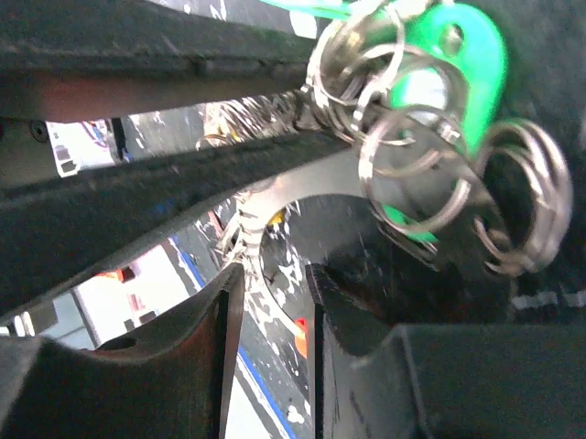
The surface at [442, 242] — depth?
9.1 centimeters

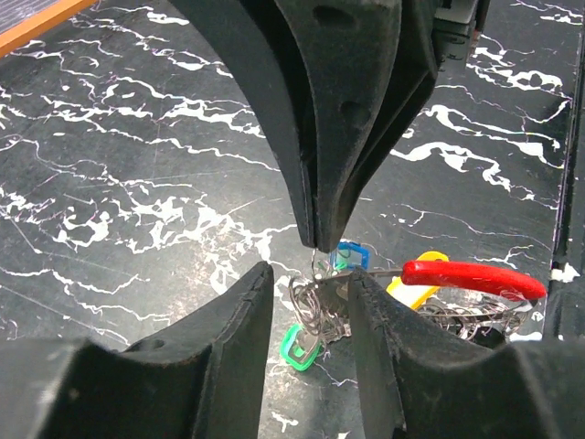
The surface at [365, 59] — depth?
7.7 centimeters

